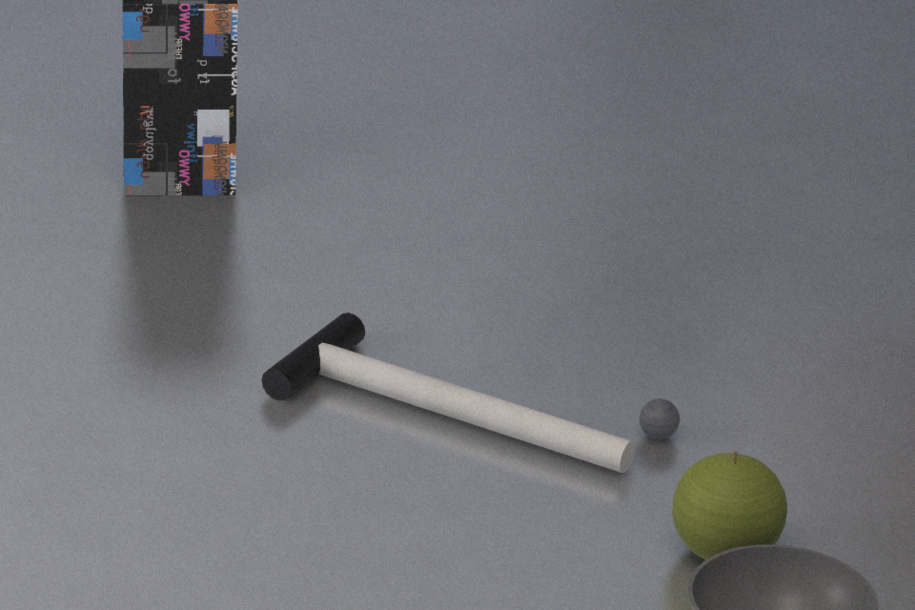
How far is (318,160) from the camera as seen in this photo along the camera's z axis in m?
2.739

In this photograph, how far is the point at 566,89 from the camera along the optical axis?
2901 mm

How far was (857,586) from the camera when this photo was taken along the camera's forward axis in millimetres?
2102

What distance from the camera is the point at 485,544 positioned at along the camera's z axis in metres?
2.192

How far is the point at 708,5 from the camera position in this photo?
10.169ft

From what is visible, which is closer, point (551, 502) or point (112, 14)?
point (551, 502)

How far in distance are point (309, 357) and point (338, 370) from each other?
0.081ft

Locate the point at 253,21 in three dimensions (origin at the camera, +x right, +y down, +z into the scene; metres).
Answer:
(-0.200, -0.278, 3.010)

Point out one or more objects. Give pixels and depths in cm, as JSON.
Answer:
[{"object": "ball", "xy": [659, 418], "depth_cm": 231.4}, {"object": "hammer", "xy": [437, 396], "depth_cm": 233.7}]

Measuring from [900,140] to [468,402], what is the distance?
0.683m

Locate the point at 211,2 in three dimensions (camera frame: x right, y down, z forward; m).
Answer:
(-0.207, -0.255, 2.585)

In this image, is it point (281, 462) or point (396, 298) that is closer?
point (281, 462)

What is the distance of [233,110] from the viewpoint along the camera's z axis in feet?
8.628

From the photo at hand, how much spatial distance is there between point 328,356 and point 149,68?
36.7cm

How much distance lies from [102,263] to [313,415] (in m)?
0.299

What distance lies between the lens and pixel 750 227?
2660 millimetres

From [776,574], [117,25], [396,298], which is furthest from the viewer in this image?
[117,25]

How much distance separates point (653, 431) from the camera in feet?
7.606
